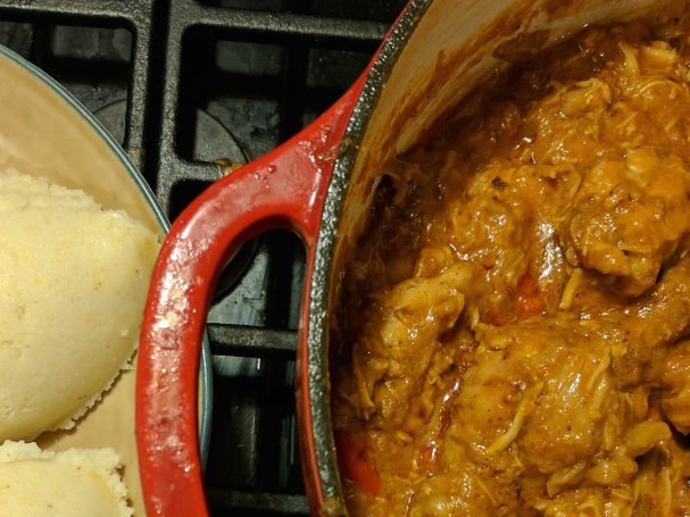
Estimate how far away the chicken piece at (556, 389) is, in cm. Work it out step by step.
Edge pixels: (452, 405), (646, 406)
Real span: about 4.3 cm
Span in the image = sqrt((646 - 452)^2 + (406 - 405)^2) = 194 px
Focal length: about 1350 px
Distance = focal length * real span / span in the image = 1350 * 4.3 / 194 = 29.9 cm
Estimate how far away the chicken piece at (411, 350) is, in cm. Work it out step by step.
Edge pixels: (460, 260), (372, 423)
Real span: about 4.2 cm
Span in the image = sqrt((460 - 372)^2 + (423 - 260)^2) = 185 px
Distance = focal length * real span / span in the image = 1350 * 4.2 / 185 = 30.6 cm
